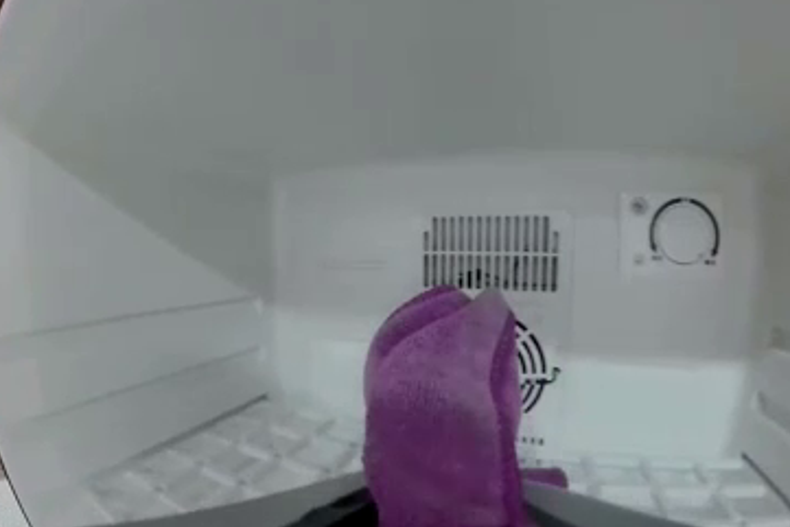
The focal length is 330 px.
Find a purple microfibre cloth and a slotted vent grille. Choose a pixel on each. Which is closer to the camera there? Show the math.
Purple microfibre cloth: at (445, 372), depth ≈ 9.6 cm
Slotted vent grille: at (469, 250), depth ≈ 18.8 cm
Compare the depths: 9.6 < 18.8
Closer to the camera: purple microfibre cloth
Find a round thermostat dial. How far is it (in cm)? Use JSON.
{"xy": [681, 228], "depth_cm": 14.6}
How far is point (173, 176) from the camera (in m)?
0.162
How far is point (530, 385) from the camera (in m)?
0.183
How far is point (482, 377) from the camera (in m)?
0.098
